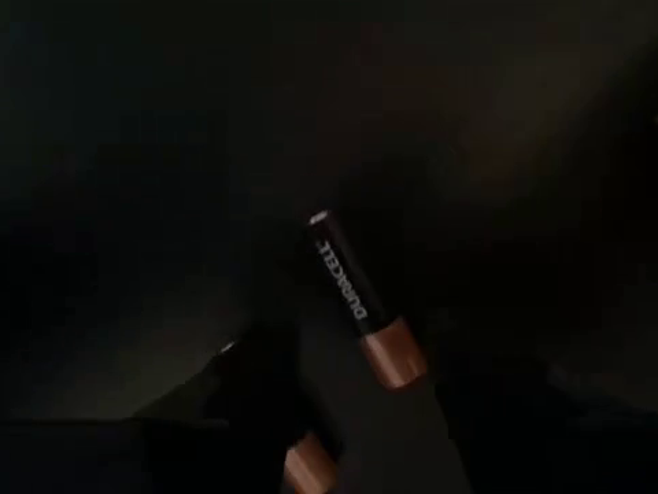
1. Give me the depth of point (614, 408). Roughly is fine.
Maybe 0.06 m.
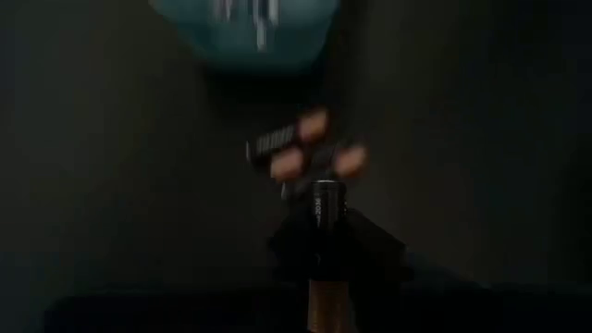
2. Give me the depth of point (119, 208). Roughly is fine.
Maybe 0.18 m.
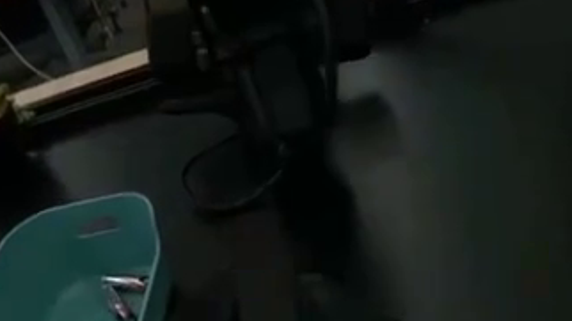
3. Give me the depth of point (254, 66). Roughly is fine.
Maybe 0.36 m.
